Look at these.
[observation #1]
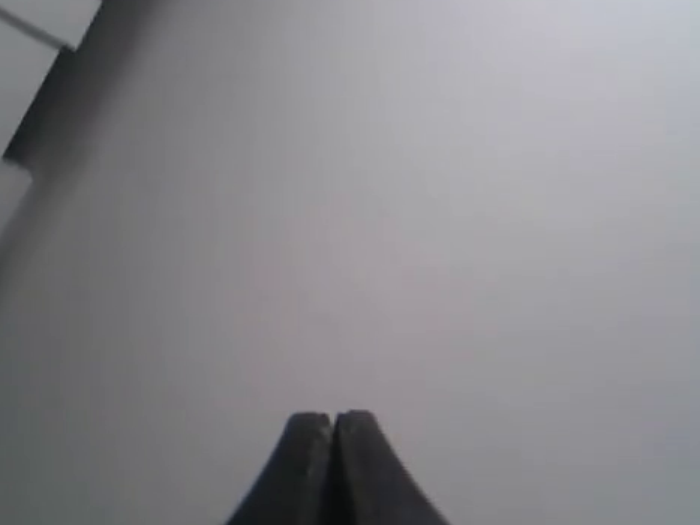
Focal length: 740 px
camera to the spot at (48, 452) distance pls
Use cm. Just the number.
156.9
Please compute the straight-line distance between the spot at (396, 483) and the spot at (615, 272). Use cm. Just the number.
74.2
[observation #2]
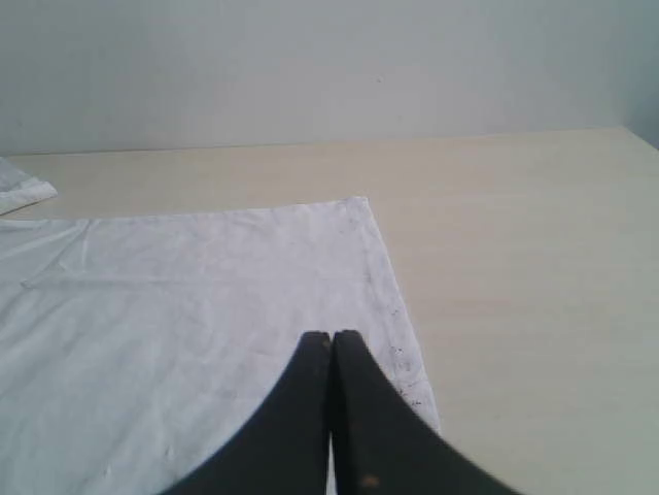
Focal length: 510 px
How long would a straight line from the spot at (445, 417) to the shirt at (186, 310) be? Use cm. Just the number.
21.0
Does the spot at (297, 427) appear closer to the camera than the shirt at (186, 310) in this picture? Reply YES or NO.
YES
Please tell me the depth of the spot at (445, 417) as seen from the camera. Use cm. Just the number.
32.0
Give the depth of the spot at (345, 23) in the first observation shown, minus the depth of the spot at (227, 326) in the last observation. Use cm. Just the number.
85.0
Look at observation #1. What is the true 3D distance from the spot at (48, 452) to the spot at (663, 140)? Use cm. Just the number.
135.4
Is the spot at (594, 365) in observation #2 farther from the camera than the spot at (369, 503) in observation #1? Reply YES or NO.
YES
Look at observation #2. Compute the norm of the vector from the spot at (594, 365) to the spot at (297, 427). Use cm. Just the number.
33.9
